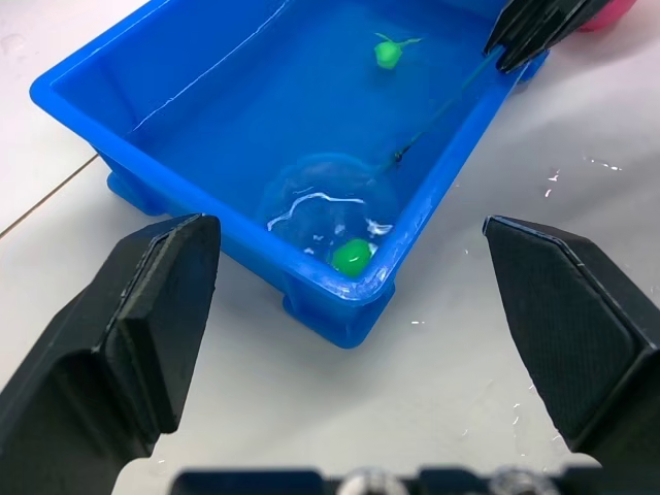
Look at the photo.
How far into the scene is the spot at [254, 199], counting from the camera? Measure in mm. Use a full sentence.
Relative to the camera, the spot at [254, 199] sits at a depth of 249 millimetres.
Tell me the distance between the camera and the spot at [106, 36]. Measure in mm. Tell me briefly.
The spot at [106, 36] sits 216 millimetres from the camera.
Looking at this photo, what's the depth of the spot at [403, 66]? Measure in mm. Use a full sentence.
The spot at [403, 66] appears at a camera distance of 296 millimetres.
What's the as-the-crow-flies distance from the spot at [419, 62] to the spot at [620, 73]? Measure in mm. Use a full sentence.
The Euclidean distance from the spot at [419, 62] to the spot at [620, 73] measures 174 millimetres.
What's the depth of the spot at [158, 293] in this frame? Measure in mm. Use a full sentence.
The range from the camera to the spot at [158, 293] is 62 millimetres.
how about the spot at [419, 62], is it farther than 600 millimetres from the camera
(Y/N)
N.
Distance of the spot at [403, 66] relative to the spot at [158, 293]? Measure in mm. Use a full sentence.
The Euclidean distance from the spot at [158, 293] to the spot at [403, 66] measures 285 millimetres.
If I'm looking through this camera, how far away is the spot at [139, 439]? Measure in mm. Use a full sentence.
The spot at [139, 439] appears at a camera distance of 64 millimetres.
